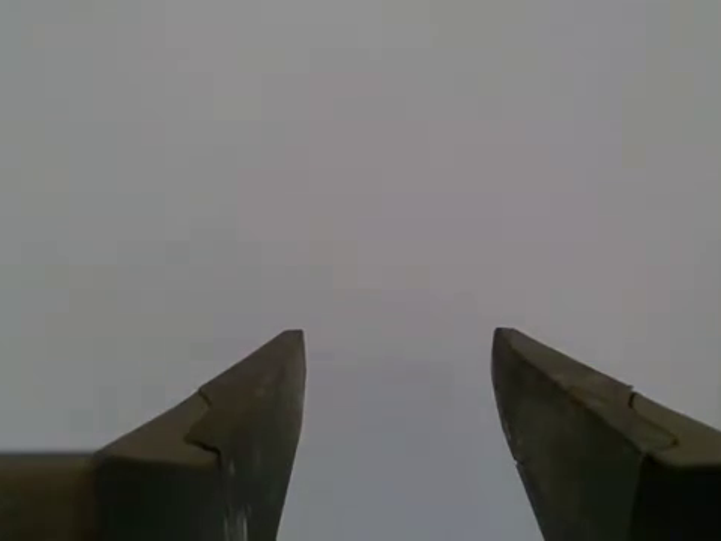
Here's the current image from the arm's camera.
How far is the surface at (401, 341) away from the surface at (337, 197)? 5.7 cm
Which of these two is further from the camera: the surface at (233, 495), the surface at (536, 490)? The surface at (536, 490)
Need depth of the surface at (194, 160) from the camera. 17.8 cm
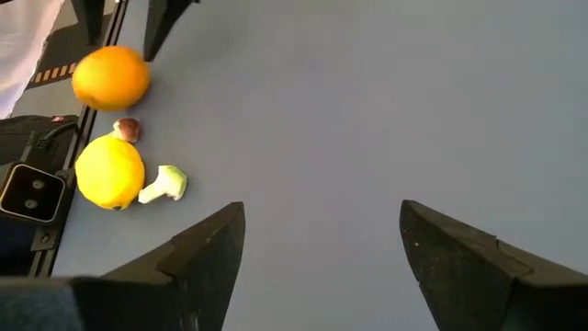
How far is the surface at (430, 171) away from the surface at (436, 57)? 10.8 cm
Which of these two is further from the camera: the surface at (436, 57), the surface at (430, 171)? The surface at (436, 57)
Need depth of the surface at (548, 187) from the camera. 19.0 cm
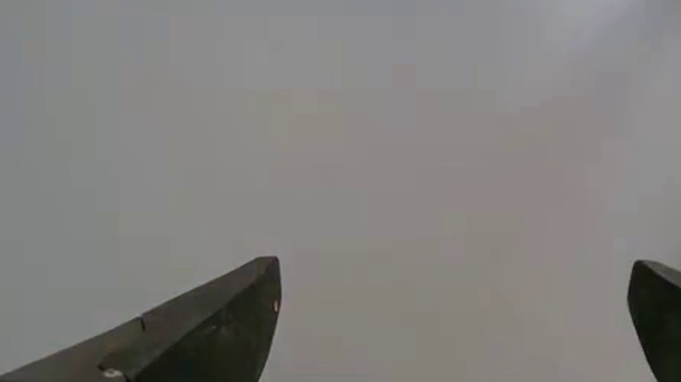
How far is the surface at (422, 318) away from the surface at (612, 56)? 24.9 cm
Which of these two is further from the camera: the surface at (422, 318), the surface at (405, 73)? The surface at (405, 73)
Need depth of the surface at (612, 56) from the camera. 35.1 cm
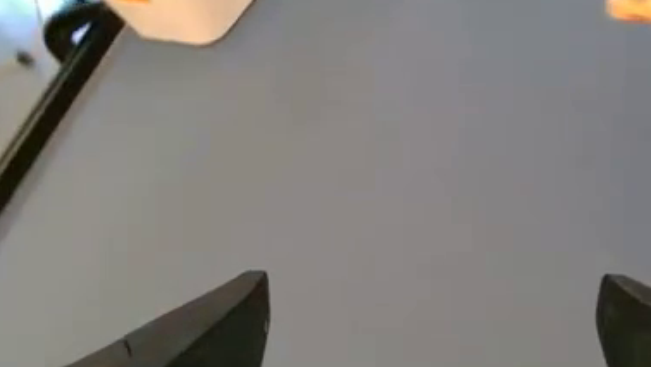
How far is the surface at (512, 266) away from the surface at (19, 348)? 33.7 cm
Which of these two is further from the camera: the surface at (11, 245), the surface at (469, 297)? The surface at (11, 245)
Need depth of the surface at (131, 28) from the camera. 60.8 cm
